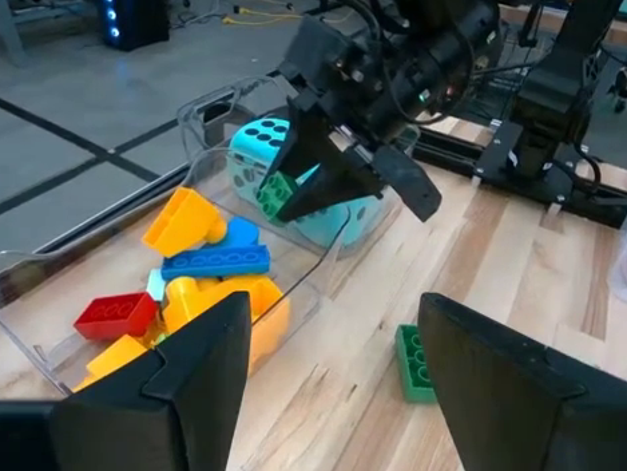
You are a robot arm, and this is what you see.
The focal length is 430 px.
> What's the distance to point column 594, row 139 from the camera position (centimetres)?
281 centimetres.
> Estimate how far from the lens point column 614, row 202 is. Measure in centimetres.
58 centimetres.
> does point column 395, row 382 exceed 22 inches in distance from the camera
No.
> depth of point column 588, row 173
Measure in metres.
0.68 metres.
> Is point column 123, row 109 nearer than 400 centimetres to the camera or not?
Yes.
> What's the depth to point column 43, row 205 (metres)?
1.87 metres.
